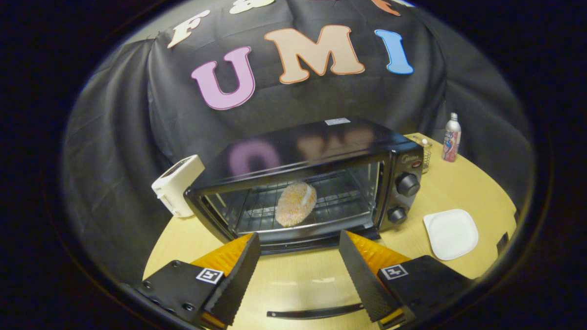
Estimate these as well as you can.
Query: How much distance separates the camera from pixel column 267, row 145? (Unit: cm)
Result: About 27.4cm.
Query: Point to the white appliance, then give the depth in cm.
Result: column 177, row 186, 38.4cm
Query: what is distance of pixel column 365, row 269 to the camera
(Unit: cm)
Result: About 6.8cm.
